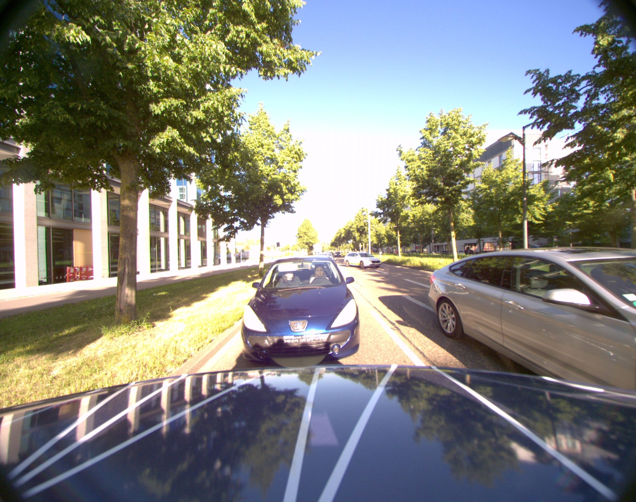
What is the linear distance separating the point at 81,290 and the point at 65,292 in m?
0.51

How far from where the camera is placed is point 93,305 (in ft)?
25.7

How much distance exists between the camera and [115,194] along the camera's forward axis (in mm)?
4256

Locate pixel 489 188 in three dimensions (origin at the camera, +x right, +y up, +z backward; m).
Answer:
(18.41, 7.08, -24.20)

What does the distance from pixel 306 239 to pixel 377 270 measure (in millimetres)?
28381

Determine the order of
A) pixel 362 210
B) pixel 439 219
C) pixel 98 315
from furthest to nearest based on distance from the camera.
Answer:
pixel 362 210 → pixel 439 219 → pixel 98 315

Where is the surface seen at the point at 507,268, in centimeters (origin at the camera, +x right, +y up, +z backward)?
(243, -19, -289)

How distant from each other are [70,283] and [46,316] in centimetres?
897

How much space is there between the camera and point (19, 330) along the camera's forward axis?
210 inches

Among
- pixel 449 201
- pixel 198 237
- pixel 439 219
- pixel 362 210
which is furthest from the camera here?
pixel 362 210

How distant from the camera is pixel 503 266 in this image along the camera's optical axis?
2960mm

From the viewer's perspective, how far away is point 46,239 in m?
14.7

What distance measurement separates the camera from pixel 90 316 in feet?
20.4

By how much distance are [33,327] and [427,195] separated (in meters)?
18.3

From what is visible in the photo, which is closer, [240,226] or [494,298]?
[494,298]

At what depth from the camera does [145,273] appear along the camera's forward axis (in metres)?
18.5

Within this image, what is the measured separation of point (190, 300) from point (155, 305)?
104cm

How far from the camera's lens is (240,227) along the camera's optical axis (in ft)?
51.6

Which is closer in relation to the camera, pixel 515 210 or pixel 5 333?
pixel 5 333

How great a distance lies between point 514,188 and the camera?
23851 mm

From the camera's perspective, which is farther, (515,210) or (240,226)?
(515,210)

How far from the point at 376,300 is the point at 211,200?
36.4 feet

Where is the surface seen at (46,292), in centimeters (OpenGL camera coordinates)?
(-1251, -180, -1024)
